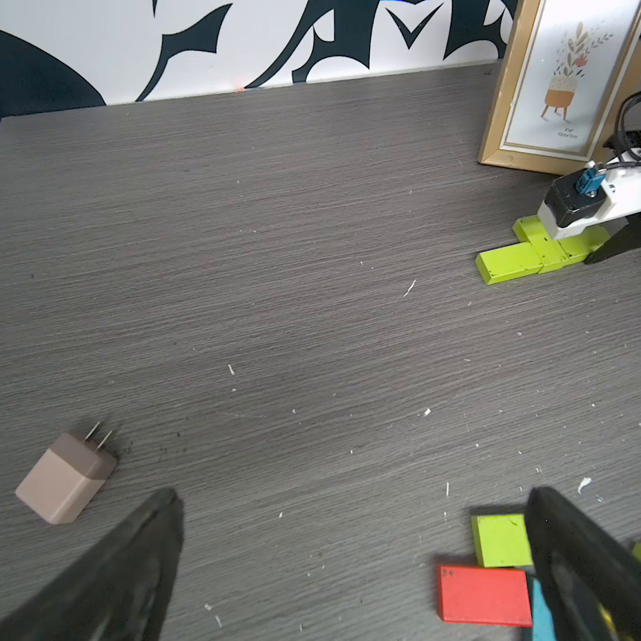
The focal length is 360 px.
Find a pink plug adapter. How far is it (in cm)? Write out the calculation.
Position in the image: (67, 479)
Opposite edges: (46, 450), (97, 491)
Size in pixels = √((97 − 46)² + (491 − 450)²) = 65 px
Real size ≈ 4.6 cm
Distance from the camera = focal length × real size / size in pixels = 360 × 4.6 / 65 = 25.5 cm
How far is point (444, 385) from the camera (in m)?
0.317
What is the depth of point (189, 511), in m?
0.268
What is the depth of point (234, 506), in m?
0.271
